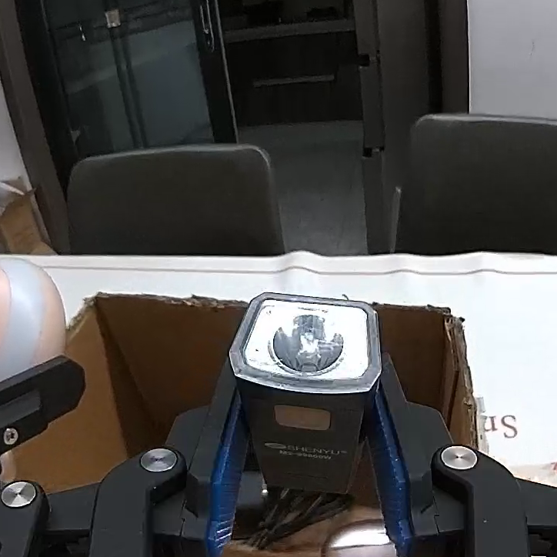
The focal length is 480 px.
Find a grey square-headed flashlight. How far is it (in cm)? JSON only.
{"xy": [304, 358], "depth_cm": 8.6}
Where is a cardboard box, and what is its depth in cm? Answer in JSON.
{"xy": [150, 358], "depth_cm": 31.0}
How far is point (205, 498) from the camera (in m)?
0.069
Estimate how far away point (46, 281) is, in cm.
14.8
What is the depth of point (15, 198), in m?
1.542
